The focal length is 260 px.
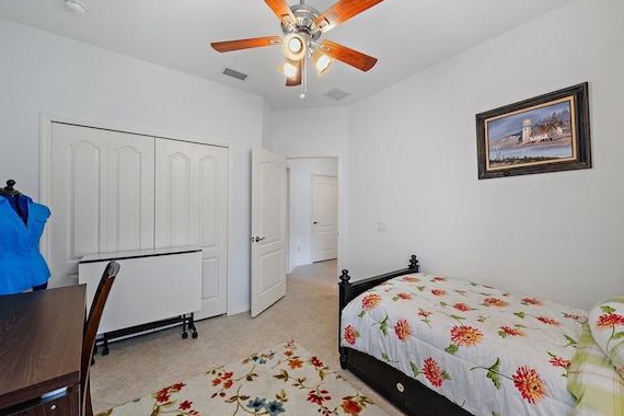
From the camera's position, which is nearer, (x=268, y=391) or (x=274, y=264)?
(x=268, y=391)

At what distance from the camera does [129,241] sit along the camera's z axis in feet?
8.54

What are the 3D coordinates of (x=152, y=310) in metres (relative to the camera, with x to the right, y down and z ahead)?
(-1.48, 0.95, 2.51)

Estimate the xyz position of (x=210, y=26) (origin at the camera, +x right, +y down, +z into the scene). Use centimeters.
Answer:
(-80, -144, 208)

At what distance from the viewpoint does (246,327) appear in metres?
2.84

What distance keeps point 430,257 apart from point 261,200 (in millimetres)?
2017

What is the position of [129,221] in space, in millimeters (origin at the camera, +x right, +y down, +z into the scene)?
(-1769, 129, 2605)

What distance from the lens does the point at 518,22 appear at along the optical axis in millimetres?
1994

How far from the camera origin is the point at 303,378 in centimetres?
201

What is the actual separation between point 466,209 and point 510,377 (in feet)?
5.00

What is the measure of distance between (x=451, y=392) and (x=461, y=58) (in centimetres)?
268

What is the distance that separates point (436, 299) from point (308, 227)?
13.3 ft

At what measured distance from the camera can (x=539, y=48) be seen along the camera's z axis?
194 cm

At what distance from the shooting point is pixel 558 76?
1853 mm

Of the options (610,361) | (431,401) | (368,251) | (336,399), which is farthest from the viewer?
(368,251)

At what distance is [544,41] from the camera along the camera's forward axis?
6.27 feet

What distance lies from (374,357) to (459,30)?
8.59 ft

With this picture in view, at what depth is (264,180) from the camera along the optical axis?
3.28 metres

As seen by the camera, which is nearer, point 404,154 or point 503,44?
point 503,44

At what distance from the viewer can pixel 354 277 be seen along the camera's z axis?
3592 millimetres

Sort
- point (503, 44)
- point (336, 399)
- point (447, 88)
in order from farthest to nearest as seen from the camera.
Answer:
point (447, 88) > point (503, 44) > point (336, 399)

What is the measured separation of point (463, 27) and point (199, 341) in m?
3.61

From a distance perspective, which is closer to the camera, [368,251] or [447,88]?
[447,88]
